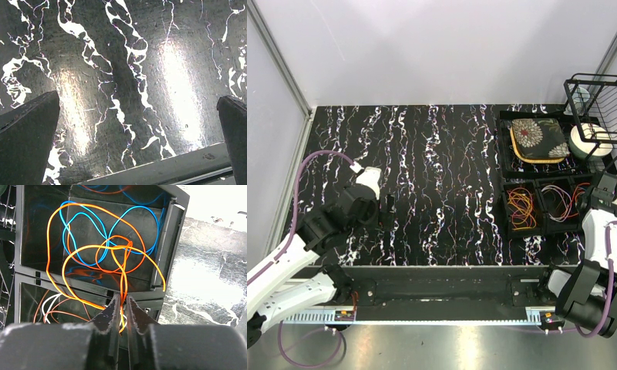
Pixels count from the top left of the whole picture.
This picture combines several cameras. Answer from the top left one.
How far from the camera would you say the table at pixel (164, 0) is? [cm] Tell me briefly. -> Roughly 30.4 centimetres from the viewpoint.
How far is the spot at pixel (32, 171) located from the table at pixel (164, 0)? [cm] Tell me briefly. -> Close to 24.7 centimetres.
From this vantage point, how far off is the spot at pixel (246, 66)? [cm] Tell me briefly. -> Its depth is about 31.5 centimetres.
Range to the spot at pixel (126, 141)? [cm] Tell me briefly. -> 32.6 centimetres from the camera.
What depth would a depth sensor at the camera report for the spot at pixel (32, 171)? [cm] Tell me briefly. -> Depth: 11.8 centimetres.
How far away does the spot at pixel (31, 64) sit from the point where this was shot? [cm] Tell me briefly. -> Its depth is about 31.3 centimetres.
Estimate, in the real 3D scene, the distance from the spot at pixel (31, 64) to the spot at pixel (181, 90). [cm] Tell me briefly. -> Roughly 17.5 centimetres.
